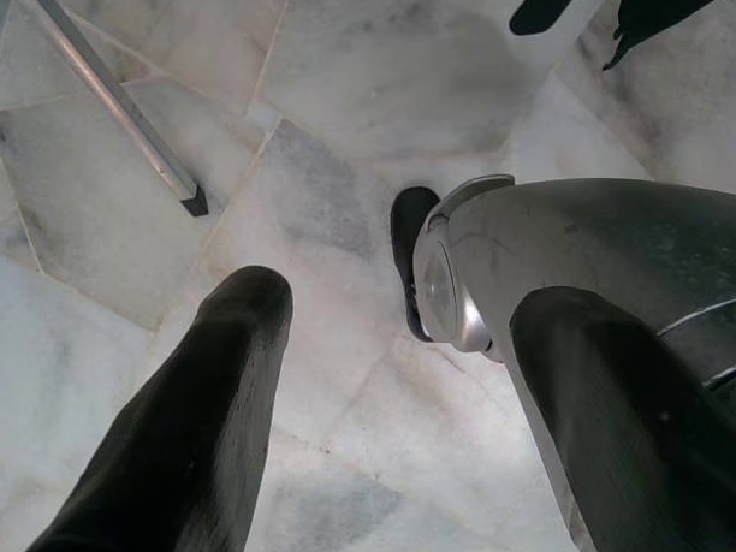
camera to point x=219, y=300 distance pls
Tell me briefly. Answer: Close to 3.3 inches.
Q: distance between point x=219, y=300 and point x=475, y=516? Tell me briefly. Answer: It's about 26.7 inches.
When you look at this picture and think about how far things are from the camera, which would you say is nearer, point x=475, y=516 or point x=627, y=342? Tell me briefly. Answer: Point x=627, y=342 is closer.
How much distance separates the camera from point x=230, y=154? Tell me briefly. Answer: Depth: 23.0 inches.
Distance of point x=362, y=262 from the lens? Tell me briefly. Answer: That's 23.7 inches.
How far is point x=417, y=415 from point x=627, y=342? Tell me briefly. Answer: The distance is about 23.1 inches.
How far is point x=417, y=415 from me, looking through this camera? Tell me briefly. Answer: That's 24.9 inches.
